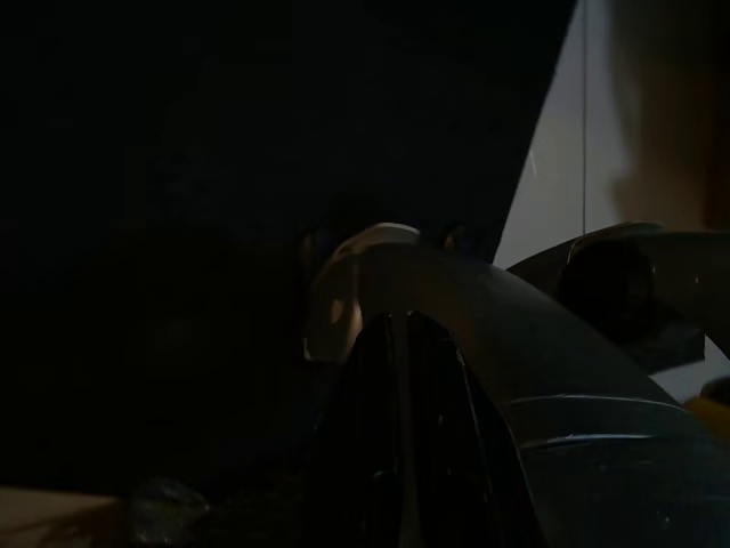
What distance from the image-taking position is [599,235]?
0.28 metres

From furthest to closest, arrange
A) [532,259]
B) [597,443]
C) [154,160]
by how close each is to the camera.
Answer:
[154,160]
[532,259]
[597,443]

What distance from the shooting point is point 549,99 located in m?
0.73

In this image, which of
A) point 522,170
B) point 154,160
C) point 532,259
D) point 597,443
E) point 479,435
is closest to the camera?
point 479,435

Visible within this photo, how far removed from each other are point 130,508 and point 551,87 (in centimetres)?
80.9

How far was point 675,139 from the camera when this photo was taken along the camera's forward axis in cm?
83.5

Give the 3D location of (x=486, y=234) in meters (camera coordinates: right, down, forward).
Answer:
(0.175, -0.056, 0.694)

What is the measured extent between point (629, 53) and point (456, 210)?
43.2 centimetres

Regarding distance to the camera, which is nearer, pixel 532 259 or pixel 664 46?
pixel 532 259

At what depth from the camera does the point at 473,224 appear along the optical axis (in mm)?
688

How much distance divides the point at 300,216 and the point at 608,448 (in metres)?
0.52

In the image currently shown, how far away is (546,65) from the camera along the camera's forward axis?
71.8cm

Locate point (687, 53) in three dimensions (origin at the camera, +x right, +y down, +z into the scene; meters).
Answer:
(0.566, -0.390, 0.827)

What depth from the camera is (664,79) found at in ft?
2.67

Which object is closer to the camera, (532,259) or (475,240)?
(532,259)

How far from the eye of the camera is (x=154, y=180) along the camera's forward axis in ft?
1.72

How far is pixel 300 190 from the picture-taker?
586 millimetres

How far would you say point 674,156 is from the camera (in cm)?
83.7

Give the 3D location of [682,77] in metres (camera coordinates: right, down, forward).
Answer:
(0.560, -0.348, 0.828)

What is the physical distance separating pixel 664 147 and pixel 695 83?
13.3cm

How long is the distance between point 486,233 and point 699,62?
54.9 cm

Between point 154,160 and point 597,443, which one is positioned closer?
point 597,443

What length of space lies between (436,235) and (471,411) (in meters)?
0.60
